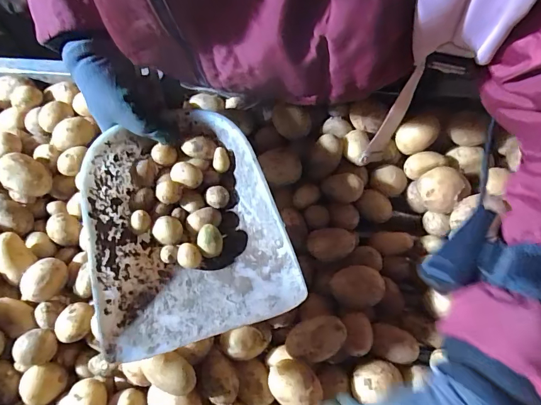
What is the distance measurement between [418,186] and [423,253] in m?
0.084

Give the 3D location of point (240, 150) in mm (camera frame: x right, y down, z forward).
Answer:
(-33, -58, 440)

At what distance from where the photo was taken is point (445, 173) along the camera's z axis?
18.14 inches

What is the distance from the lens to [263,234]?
416 millimetres

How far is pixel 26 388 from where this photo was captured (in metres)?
0.439

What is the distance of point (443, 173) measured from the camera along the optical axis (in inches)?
18.20

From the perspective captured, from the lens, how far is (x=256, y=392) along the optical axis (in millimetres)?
431

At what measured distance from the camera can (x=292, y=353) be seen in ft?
1.378

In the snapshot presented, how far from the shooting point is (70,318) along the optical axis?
44.1cm

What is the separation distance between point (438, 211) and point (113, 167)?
1.242 feet

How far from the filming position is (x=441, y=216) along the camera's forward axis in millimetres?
487

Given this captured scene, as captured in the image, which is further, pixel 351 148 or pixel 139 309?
pixel 351 148

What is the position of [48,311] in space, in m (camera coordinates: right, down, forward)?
(-0.256, 0.126, 0.457)

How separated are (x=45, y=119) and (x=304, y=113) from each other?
37.1cm

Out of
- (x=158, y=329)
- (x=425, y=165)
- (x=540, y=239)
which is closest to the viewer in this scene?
(x=540, y=239)

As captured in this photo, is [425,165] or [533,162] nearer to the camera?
[533,162]

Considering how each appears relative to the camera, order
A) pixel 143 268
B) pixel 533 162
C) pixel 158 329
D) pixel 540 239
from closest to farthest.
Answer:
pixel 540 239, pixel 533 162, pixel 158 329, pixel 143 268

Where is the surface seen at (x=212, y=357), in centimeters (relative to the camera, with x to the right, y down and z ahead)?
(-6.3, 16.9, 43.2)

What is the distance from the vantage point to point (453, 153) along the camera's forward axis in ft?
1.689

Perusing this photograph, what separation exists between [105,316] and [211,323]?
95 mm

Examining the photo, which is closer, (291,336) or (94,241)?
(94,241)

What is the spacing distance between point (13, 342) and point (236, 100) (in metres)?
0.406

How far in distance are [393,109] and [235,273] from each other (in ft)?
0.729
